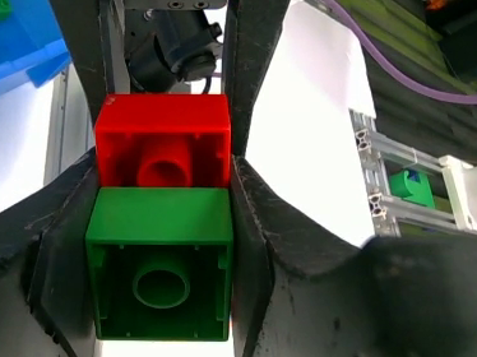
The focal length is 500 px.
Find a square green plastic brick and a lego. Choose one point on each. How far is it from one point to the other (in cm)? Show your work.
Square green plastic brick: at (157, 241), depth ~ 10.5 cm
Lego: at (157, 139), depth ~ 11.9 cm
Offset in the image plane ~ 2.1 cm
Depth offset = 11.9 - 10.5 = 1.4 cm
Straight-line distance = sqrt(offset in the image plane**2 + depth offset**2) = sqrt(2.1**2 + 1.4**2) = 2.5 cm
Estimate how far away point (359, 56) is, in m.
1.036
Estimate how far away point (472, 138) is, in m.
3.575
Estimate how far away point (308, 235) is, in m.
0.084
